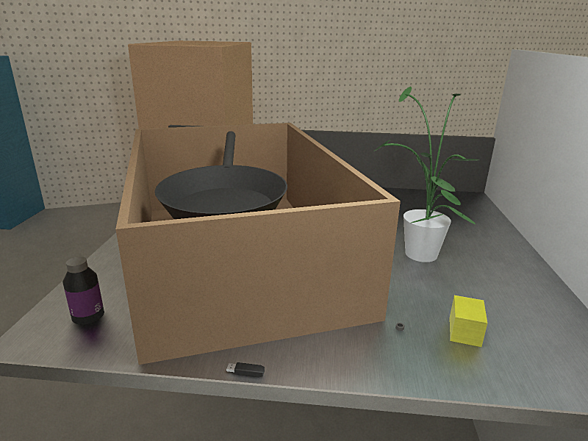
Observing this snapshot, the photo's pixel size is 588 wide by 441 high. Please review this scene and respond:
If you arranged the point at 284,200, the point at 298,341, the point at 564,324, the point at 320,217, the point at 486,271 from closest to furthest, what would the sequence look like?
the point at 320,217
the point at 298,341
the point at 564,324
the point at 486,271
the point at 284,200

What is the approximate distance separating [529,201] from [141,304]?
90.4 cm

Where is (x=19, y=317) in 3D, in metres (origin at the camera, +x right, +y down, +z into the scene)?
(-1.120, 0.394, 1.740)

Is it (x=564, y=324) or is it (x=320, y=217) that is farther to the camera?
(x=564, y=324)

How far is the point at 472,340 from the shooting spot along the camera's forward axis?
2.207ft

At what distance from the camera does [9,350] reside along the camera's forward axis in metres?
0.65

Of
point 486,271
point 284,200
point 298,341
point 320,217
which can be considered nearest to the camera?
point 320,217

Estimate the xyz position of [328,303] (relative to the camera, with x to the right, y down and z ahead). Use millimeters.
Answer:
(54, 132, 680)

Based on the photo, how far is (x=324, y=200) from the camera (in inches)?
36.46

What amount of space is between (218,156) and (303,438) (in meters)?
0.85

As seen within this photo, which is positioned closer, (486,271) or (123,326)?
(123,326)

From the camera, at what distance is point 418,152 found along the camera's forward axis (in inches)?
51.06

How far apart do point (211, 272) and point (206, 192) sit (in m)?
0.30

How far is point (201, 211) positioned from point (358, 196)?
0.937 feet

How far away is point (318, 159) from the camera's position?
937 millimetres

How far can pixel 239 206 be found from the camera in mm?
806

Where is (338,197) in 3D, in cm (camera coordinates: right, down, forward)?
(8.8, -4.6, 84.6)

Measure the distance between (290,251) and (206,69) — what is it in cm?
151.7

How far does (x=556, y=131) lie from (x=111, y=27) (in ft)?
8.00

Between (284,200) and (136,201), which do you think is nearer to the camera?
(136,201)

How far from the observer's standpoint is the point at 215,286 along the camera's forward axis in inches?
23.98

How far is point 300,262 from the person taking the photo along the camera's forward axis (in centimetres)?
63.4

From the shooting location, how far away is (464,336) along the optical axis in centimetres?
67.4
